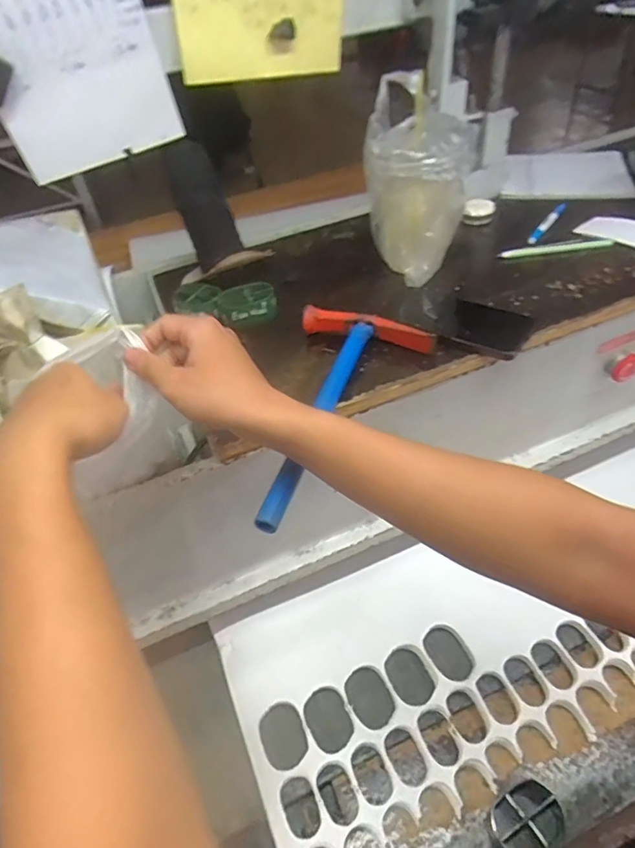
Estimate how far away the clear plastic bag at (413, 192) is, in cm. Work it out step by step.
Opposite edges: (422, 74), (381, 258)
True span ≈ 23.1 cm
Apparent span = sqrt((422 - 381)^2 + (258 - 74)^2) = 189 px
Focal length ≈ 510 px
Depth = focal length * true span / apparent span = 510 * 23.1 / 189 = 62.3 cm
